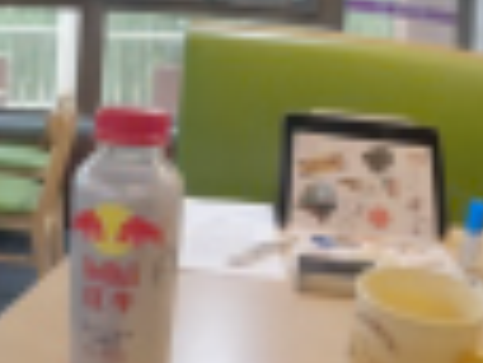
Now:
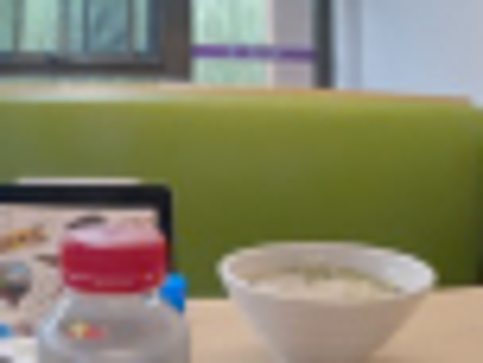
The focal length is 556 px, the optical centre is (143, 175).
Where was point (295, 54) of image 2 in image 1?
[438, 15]
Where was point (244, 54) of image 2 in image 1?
[391, 10]
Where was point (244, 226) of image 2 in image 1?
hidden
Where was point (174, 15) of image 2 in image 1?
out of view
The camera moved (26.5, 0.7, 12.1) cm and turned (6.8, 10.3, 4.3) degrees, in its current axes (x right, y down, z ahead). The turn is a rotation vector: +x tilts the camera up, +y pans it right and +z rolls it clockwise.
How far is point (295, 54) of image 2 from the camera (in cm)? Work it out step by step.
Same point in image 1: (438, 15)
Lens distortion: too large to triangulate
Depth ≈ 324.0 cm
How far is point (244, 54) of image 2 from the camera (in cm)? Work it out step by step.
Same point in image 1: (391, 10)
Lens distortion: too large to triangulate
Depth ≈ 319.1 cm
